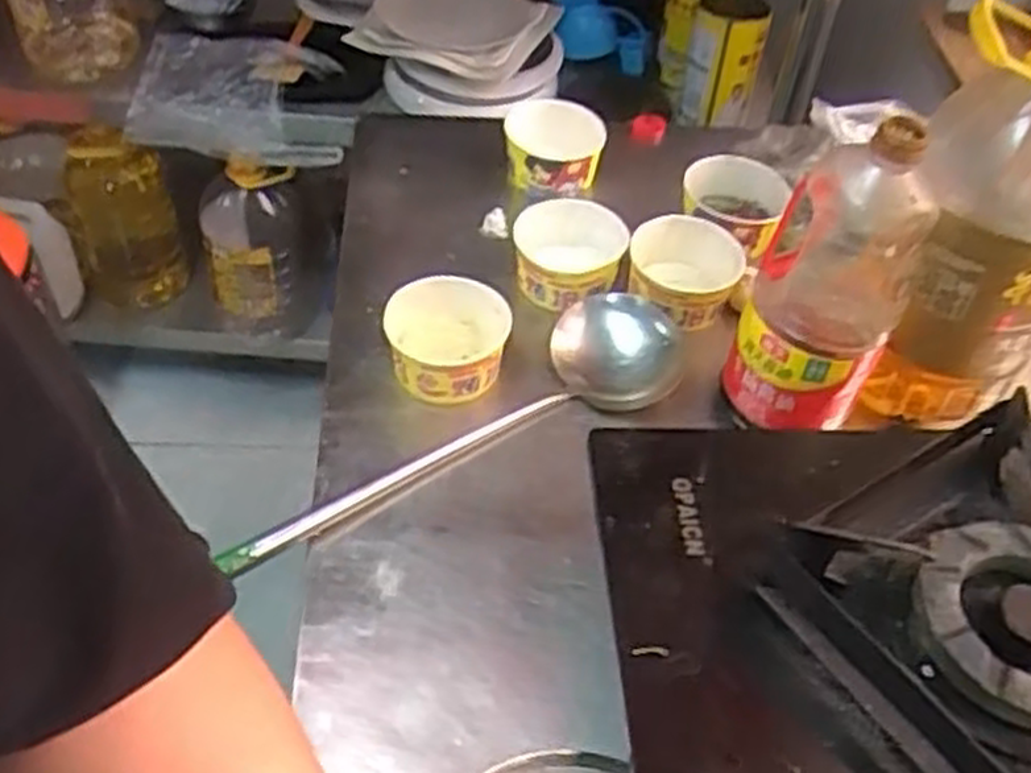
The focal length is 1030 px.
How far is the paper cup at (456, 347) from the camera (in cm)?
88.0
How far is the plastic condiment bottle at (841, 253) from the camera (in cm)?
77.6
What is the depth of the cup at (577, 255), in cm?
97.1
